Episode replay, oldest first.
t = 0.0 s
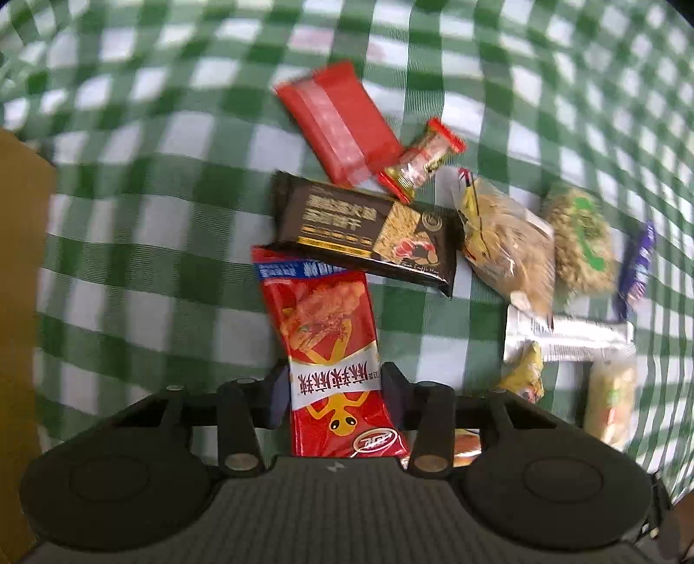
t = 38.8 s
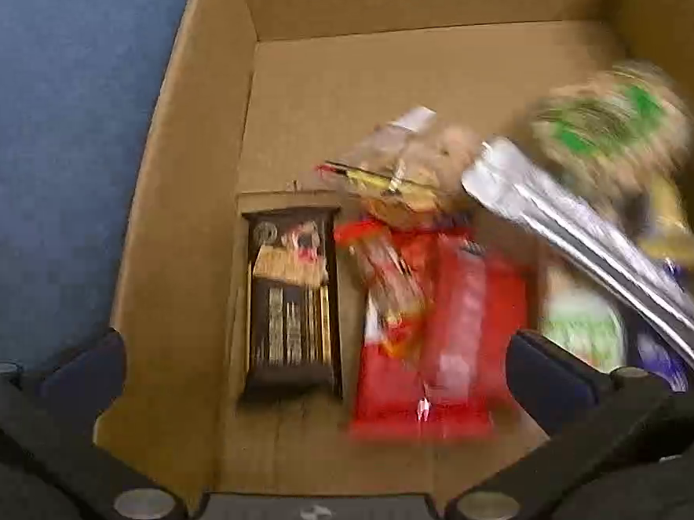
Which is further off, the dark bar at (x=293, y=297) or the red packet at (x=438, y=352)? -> dark bar
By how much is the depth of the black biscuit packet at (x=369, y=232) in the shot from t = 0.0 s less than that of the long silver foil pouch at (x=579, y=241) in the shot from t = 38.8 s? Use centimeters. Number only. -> 8.8
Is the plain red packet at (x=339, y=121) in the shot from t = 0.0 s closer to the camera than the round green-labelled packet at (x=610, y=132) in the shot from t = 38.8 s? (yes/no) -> yes
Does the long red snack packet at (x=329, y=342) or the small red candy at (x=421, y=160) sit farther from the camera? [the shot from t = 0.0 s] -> small red candy
